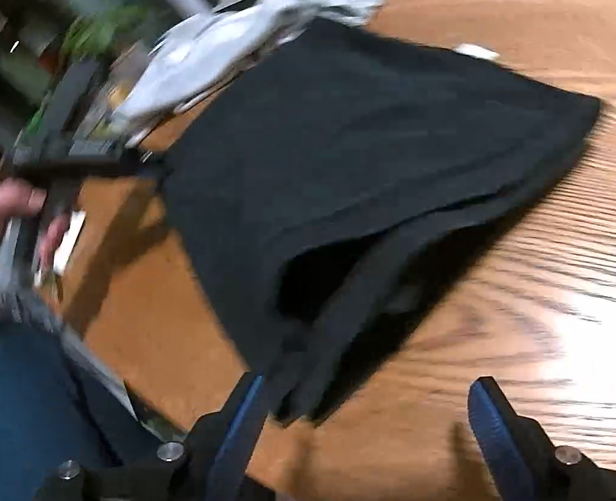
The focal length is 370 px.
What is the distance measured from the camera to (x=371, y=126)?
0.24 meters

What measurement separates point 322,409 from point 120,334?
23.9 cm

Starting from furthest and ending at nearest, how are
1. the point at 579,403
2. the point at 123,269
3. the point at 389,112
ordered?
the point at 123,269 → the point at 389,112 → the point at 579,403

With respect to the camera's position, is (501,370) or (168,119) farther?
(168,119)

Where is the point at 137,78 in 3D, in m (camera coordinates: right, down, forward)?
(-0.364, -0.358, 0.661)

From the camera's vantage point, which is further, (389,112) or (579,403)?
(389,112)

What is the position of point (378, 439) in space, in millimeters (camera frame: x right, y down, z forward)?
(34, 95, 169)

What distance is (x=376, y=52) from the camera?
0.27 m

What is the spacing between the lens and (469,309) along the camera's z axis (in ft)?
0.57

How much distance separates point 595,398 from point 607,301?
4.9 centimetres

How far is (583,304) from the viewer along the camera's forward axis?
14.4 centimetres

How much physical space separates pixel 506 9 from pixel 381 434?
1.257 ft

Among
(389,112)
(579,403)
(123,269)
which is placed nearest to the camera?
(579,403)

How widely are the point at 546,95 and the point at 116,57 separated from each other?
0.79 metres

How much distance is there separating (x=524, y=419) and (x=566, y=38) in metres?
0.31

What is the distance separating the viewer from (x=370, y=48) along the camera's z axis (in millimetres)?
272

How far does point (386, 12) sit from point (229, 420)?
0.44 m

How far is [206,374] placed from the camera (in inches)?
9.70

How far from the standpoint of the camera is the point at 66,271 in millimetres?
501

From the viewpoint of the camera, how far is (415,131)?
8.55 inches

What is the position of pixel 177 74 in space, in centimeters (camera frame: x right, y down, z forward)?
(-20.4, -26.7, 49.8)

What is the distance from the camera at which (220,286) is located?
253 mm

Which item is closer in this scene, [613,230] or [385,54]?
[613,230]
